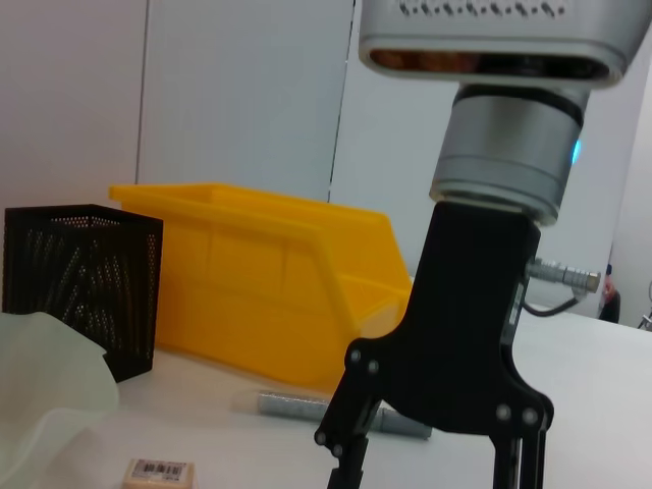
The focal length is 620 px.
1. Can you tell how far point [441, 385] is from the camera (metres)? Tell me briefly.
0.209 m from the camera.
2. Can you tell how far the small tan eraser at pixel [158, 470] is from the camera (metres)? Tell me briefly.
0.306 m from the camera.
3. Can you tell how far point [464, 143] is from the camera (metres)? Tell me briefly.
0.204 m from the camera.
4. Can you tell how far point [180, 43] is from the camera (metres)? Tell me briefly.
0.622 m from the camera.
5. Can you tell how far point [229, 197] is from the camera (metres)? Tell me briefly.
0.593 m from the camera.
